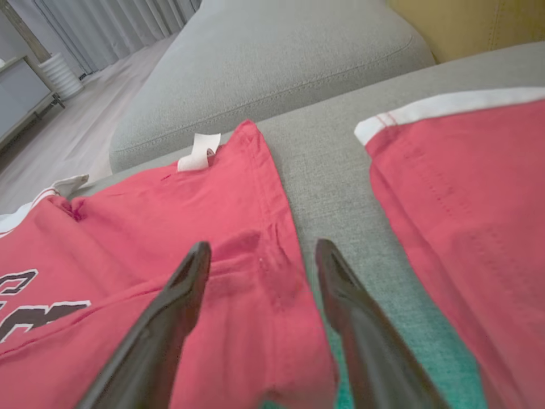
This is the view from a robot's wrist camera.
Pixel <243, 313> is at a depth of twelve centimetres.
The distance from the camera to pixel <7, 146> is two hundred twenty-one centimetres.
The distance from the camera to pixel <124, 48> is three hundred twenty-two centimetres.
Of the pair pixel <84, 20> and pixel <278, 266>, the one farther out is pixel <84, 20>.
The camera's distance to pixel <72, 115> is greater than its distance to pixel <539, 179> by two hundred thirteen centimetres.
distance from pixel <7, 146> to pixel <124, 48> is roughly one hundred seventy-two centimetres
